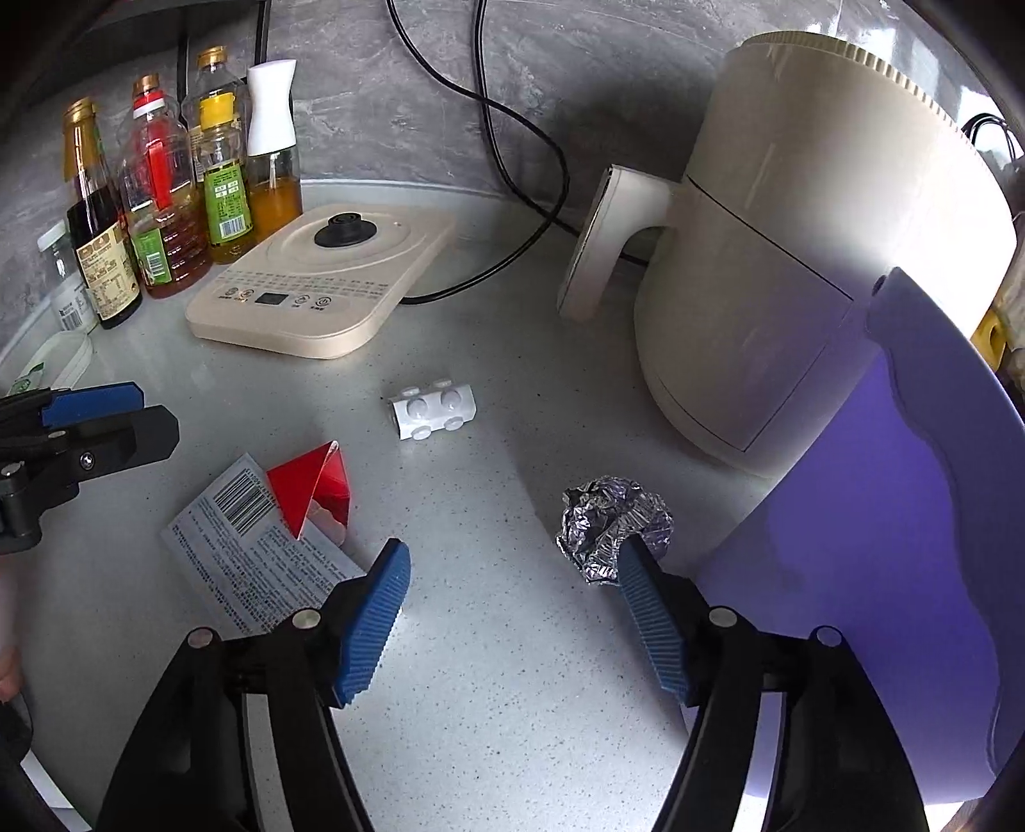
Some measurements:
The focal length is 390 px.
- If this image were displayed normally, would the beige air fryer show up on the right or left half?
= right
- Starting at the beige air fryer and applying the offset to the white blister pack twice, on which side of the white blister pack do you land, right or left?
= left
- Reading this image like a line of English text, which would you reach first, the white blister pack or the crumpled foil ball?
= the white blister pack
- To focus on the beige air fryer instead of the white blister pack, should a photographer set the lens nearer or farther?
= nearer
